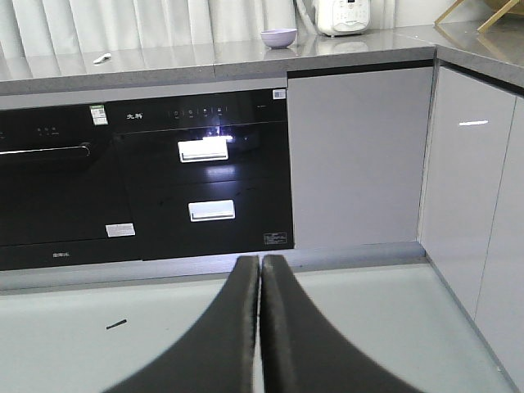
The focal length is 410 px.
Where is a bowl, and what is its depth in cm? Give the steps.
Position in the image: (279, 37)
Opposite edges: (262, 39), (296, 38)
Size in pixels = √((296 − 262)² + (39 − 38)²) = 34 px
True size ≈ 11.8 cm
Depth = focal length × true size ÷ size in pixels = 410 × 11.8 ÷ 34 = 142.3 cm
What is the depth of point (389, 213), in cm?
152.4
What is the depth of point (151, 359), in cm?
128.6
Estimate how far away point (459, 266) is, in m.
1.235
